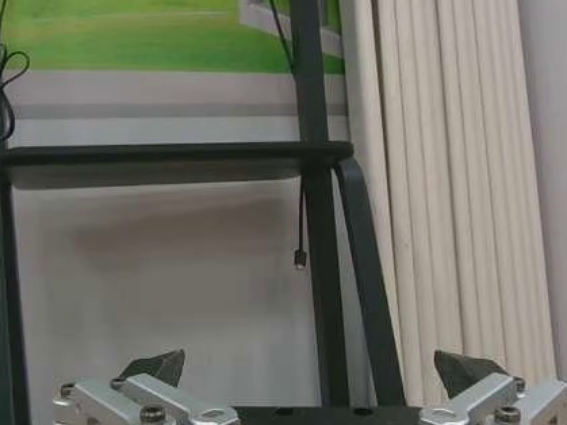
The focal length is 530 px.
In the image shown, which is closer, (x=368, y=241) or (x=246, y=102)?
(x=368, y=241)

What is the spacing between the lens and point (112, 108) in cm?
94.6

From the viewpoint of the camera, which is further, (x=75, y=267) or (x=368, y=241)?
(x=75, y=267)

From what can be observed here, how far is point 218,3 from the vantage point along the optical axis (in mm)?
1018

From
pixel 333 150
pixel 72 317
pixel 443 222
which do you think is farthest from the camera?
pixel 443 222

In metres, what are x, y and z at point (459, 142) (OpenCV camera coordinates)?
(0.334, -0.131, 1.011)

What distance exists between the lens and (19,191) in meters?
0.889

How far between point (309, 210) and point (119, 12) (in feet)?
1.601

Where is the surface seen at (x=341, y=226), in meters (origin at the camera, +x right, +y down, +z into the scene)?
(0.109, 0.028, 0.995)

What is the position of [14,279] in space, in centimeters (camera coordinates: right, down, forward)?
(-39.2, 9.8, 76.3)

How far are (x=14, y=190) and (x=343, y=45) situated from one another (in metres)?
0.675

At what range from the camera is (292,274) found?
1.037m

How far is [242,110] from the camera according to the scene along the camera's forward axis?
40.28 inches

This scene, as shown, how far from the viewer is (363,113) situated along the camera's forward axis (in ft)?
3.195

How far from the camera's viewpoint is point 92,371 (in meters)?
0.908

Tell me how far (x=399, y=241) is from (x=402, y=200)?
2.92 inches

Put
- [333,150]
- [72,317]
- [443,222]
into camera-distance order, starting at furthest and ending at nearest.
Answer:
[443,222] > [72,317] > [333,150]

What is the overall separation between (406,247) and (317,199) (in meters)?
0.185

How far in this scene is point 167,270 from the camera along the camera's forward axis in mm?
959

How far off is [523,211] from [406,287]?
30.2 centimetres

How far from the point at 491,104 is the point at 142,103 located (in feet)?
2.172

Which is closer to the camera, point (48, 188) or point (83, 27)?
point (48, 188)

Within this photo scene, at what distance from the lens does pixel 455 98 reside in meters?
1.015
